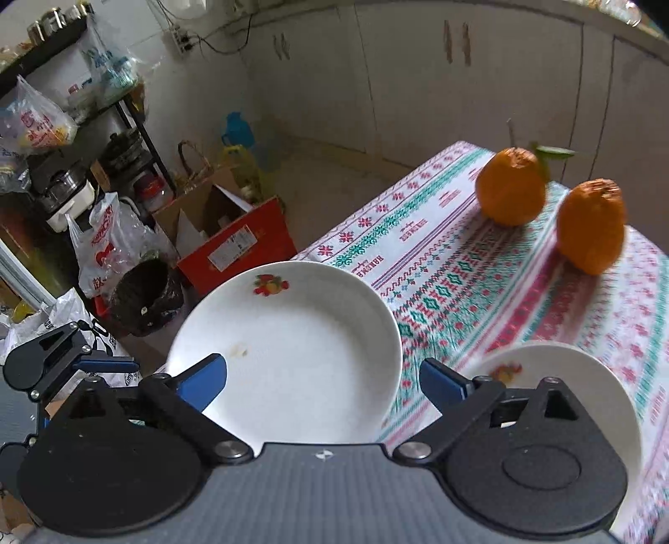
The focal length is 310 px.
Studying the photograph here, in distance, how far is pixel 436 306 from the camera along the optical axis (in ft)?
0.82

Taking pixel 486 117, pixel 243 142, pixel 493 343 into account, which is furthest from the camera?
pixel 243 142

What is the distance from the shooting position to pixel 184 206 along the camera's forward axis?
0.92 metres

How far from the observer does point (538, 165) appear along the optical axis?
229 mm

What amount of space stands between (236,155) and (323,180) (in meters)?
0.46

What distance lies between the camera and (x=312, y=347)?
250mm

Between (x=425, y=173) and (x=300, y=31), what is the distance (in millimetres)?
1123

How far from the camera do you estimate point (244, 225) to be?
0.76 meters

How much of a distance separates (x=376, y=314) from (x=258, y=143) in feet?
5.36

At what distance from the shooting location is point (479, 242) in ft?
0.93

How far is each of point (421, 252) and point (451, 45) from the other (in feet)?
2.71

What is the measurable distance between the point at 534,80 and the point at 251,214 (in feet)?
2.83

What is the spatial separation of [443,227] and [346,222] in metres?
0.11

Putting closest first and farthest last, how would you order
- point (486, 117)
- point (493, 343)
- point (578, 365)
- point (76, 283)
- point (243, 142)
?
point (578, 365) → point (493, 343) → point (486, 117) → point (76, 283) → point (243, 142)

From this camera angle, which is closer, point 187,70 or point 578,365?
point 578,365

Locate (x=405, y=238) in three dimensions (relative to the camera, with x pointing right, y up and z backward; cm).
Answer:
(8.2, 5.0, -30.4)

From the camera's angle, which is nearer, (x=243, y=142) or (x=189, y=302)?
(x=189, y=302)

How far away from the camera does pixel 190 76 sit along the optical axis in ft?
3.98

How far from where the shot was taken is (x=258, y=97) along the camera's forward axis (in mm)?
1523

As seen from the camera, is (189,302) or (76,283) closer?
(189,302)

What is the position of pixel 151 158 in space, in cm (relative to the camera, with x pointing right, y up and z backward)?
(-73.7, 55.2, -110.9)

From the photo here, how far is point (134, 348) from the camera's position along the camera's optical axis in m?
0.89

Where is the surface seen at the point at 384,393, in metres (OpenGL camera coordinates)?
(0.039, -0.067, -0.188)
